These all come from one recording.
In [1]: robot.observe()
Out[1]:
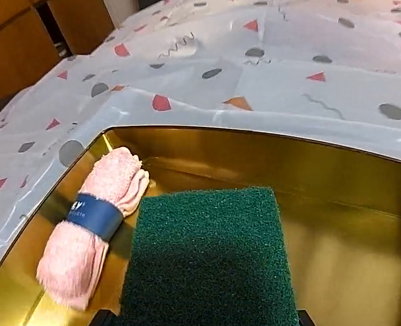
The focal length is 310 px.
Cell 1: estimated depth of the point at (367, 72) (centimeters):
34.2
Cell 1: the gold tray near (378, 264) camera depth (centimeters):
16.8
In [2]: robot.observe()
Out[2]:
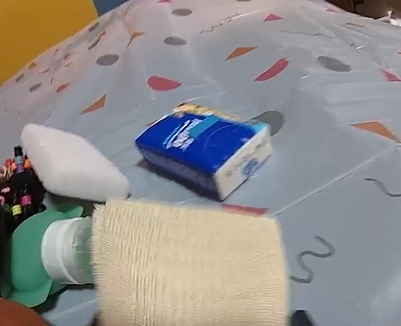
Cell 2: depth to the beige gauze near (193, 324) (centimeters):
8.9
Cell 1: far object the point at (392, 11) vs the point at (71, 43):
point at (71, 43)
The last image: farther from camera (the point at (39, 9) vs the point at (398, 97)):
point at (39, 9)
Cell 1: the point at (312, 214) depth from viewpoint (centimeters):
20.7
